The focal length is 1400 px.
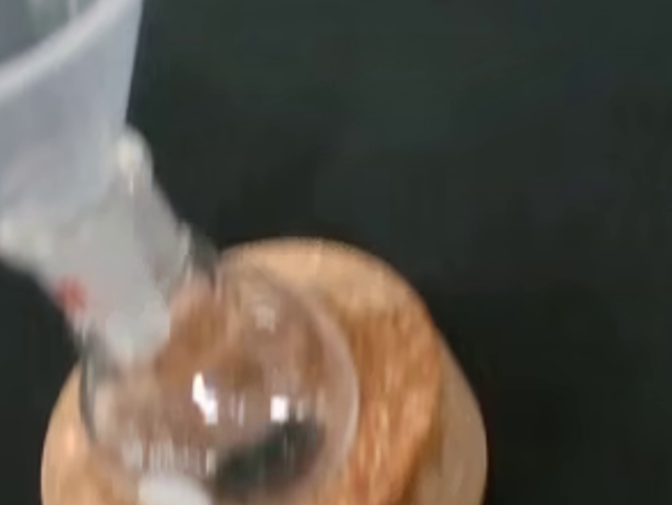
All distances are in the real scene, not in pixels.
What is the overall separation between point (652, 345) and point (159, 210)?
10.3 cm

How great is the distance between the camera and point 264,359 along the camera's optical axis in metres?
0.235

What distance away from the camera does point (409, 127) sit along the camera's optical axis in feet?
1.078

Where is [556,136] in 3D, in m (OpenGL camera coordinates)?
(0.048, 0.026, -0.310)

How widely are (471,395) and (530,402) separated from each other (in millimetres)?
16

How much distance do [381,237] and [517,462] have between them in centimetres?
6.9

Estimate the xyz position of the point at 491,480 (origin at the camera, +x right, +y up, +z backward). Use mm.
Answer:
(29, -42, -259)

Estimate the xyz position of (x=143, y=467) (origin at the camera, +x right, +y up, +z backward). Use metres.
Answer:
(-0.033, -0.036, -0.235)

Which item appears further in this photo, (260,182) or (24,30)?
(260,182)

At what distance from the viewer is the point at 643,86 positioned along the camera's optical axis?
0.310 m

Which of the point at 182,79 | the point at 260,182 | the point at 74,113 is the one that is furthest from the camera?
the point at 182,79

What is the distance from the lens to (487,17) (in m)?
0.344

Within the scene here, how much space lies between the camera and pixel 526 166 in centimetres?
30.7

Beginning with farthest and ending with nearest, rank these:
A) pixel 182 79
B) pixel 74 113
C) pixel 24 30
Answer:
pixel 182 79 > pixel 24 30 > pixel 74 113

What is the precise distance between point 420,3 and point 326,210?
6.8cm

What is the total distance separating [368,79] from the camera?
34.6 cm

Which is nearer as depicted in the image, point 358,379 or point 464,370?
point 358,379

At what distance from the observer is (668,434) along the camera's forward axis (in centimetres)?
25.2

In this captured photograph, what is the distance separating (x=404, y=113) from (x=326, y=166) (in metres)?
0.022

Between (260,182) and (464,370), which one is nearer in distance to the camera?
(464,370)

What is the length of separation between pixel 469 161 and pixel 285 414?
101 mm

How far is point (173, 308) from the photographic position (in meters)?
0.225

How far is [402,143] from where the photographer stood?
32.6cm
